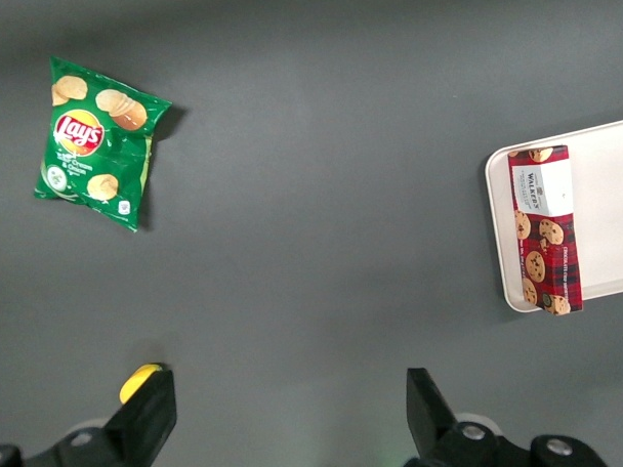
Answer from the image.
depth from camera for the spot at 77,8 Answer: About 0.597 m.
Range to the spot at 505,103? Answer: About 0.598 m.
Please report the distance between the lens and the spot at 620,374. Answer: About 0.655 m.
How far does the camera sit from the spot at 30,134? Answer: About 0.625 m.
The spot at 513,261 — depth? Answer: About 0.628 m.
What's the length of the vector from the spot at 505,103 to the spot at 151,53? Answer: About 0.539 m.
How much distance separates the camera from the spot at 242,438? Answer: About 0.691 m.
Roughly how far is the spot at 513,261 from the spot at 620,374 in the actual scene? Answer: About 0.278 m.
